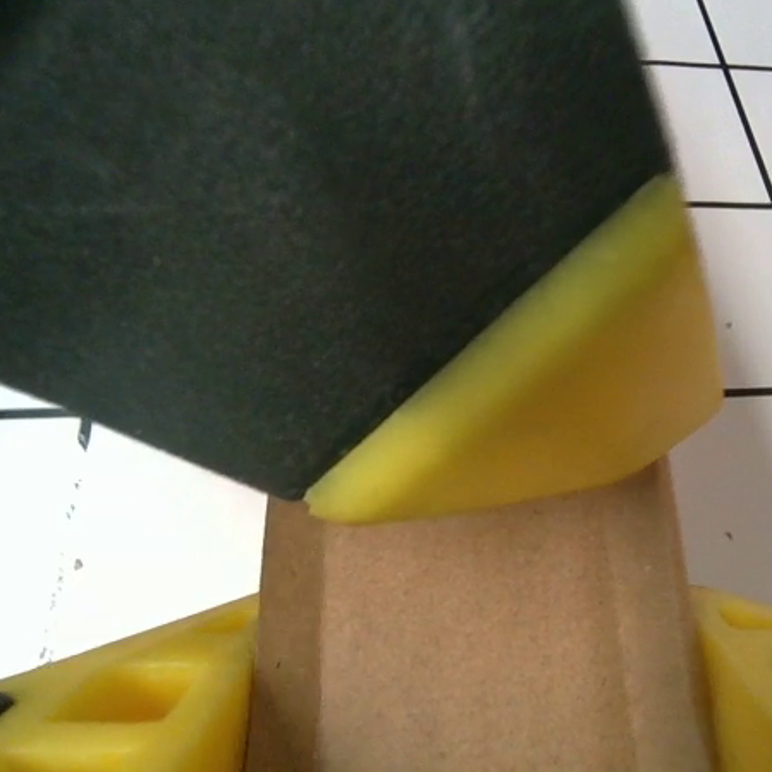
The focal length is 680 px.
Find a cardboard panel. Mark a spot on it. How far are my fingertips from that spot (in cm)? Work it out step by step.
Where the fingertips would meet: at (483, 624), depth ≈ 9.3 cm
Cardboard panel: at (470, 642), depth ≈ 7.0 cm
Forward = object depth − fingertip depth = 7.0 − 9.3 = -2.3 cm
Right of the fingertips ≈ -0.2 cm
Down from the fingertips ≈ -0.7 cm
Straight-line distance = √(forward² + right² + down²) = √((-2.3)² + (-0.2)² + (-0.7)²) = 2.4 cm
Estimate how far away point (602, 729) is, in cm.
6.7
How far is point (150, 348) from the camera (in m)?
0.044
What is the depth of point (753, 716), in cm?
6.4
